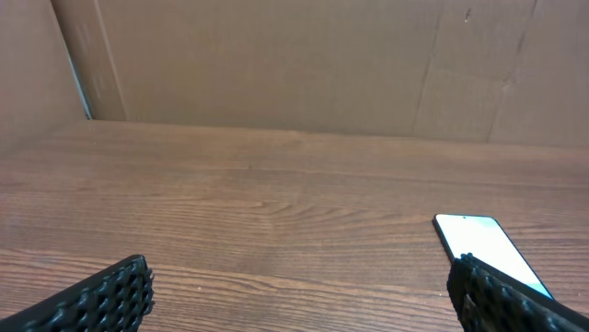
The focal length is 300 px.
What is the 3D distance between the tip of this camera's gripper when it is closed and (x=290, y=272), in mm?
223

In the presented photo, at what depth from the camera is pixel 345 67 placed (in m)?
0.555

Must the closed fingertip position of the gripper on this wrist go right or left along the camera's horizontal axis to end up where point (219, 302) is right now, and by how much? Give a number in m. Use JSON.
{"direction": "left", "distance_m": 0.069}

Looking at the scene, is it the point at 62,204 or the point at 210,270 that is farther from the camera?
the point at 62,204

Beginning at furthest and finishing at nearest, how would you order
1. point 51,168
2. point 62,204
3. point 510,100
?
point 510,100 > point 51,168 > point 62,204

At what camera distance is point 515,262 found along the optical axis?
0.308 metres

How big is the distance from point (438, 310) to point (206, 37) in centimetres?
56.3

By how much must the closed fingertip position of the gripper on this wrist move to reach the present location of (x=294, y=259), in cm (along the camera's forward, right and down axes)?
(22.5, 0.0, 6.6)

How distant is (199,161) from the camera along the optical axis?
506 millimetres

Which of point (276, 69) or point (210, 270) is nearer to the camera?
point (210, 270)

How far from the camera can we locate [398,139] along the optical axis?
59.3 centimetres

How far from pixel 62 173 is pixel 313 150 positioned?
1.349 ft

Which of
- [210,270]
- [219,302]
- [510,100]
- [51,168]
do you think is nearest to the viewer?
[219,302]

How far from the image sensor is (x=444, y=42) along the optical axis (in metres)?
0.514

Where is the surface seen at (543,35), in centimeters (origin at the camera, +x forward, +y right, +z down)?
(49.3, 41.3, -21.8)

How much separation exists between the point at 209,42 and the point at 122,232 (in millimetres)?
384

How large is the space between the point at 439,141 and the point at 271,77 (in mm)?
352

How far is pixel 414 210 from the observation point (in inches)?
15.61

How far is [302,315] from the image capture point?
264 mm

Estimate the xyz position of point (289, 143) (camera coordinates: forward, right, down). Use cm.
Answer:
(57.0, -1.1, -4.4)

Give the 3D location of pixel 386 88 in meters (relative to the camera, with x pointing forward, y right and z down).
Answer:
(0.566, 0.172, -0.147)

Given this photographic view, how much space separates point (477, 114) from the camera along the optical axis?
57.1 centimetres

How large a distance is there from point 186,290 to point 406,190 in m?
0.318

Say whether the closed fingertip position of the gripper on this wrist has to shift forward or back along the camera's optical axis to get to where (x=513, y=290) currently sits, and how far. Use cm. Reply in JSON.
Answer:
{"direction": "back", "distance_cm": 2.5}

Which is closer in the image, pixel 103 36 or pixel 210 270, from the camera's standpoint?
pixel 210 270

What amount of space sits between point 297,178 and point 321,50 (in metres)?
0.249

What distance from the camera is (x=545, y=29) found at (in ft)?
1.602
